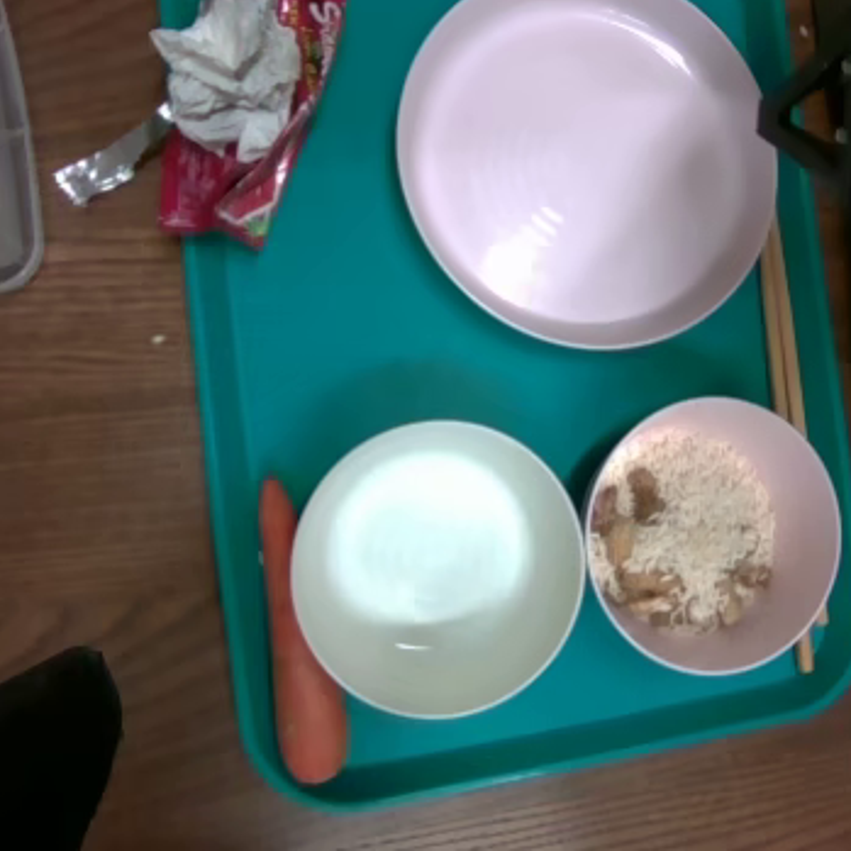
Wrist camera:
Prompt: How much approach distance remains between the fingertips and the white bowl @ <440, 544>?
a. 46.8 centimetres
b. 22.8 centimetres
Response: b. 22.8 centimetres

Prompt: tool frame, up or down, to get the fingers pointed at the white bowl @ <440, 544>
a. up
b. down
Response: b. down

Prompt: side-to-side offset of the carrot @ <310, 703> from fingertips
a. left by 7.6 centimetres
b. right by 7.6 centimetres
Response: a. left by 7.6 centimetres

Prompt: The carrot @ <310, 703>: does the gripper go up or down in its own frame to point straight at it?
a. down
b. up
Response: a. down

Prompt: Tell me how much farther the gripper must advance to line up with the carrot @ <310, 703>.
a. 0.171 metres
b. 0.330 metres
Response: a. 0.171 metres

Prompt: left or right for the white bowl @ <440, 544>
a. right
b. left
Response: b. left

